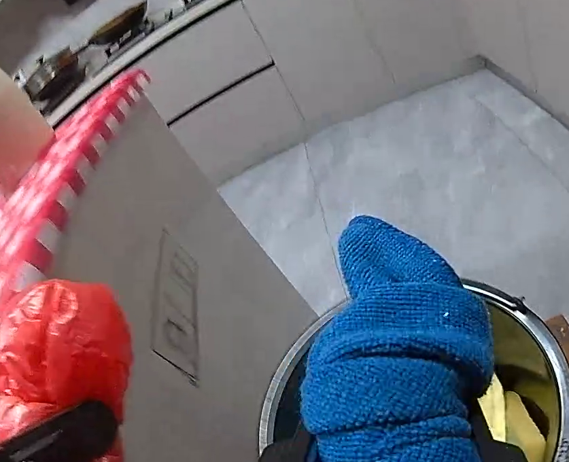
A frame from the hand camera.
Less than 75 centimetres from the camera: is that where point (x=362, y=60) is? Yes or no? no
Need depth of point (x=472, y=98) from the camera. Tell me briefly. Close to 162 centimetres.
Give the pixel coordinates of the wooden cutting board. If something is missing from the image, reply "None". None
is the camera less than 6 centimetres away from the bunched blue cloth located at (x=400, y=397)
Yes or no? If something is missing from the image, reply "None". no
